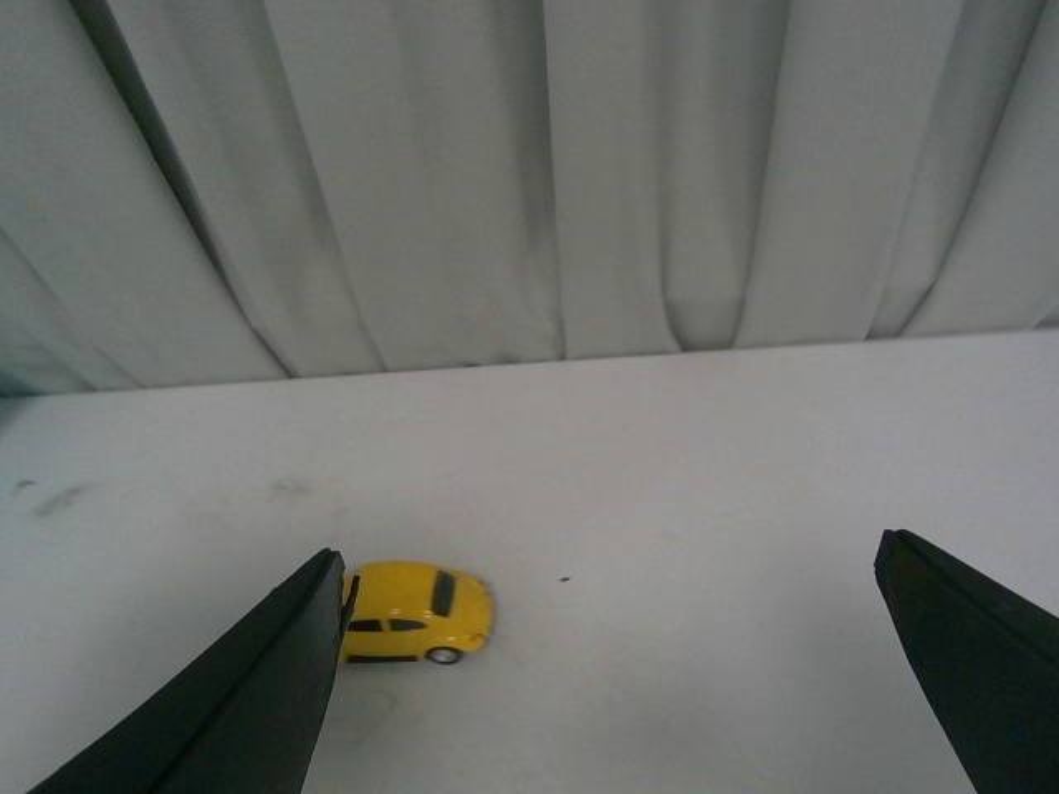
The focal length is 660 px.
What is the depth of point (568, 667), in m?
0.34
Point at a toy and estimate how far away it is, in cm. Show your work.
Position in the image: (417, 611)
Endpoints: (353, 610), (492, 615)
Apparent size = √((492 − 353)² + (615 − 610)²) = 139 px
Actual size ≈ 6.8 cm
Depth = focal length × actual size / apparent size = 660 × 6.8 / 139 = 32.3 cm
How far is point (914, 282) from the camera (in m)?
0.45
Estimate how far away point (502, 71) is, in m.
0.35
